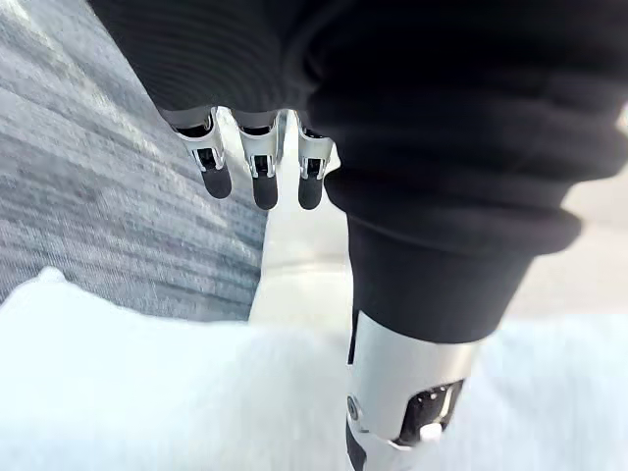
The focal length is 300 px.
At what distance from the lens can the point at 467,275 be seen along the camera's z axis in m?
0.065

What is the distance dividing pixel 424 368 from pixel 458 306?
0.070ft

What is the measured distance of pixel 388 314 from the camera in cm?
7.5

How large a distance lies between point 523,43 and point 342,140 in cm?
3.4

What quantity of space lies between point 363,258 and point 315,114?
3.6cm

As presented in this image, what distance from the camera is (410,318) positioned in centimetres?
7.2

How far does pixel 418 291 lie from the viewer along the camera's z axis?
0.223 ft

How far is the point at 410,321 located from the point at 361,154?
0.041 metres

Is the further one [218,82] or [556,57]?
[218,82]

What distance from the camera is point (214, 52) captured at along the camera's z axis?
65 mm

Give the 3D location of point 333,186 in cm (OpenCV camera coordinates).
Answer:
(0.3, -1.4, 7.2)

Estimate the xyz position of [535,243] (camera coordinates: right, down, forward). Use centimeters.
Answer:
(4.6, 0.0, 6.4)

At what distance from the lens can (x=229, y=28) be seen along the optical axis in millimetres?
59

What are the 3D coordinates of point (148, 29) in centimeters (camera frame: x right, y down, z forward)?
(-3.6, -4.4, 6.1)

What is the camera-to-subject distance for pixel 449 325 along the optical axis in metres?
0.071

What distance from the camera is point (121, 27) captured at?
2.44 inches

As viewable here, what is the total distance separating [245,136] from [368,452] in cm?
14.0

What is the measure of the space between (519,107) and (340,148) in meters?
0.035

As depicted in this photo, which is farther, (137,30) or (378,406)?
(378,406)

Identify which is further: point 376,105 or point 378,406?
point 378,406

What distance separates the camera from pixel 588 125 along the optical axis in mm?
54
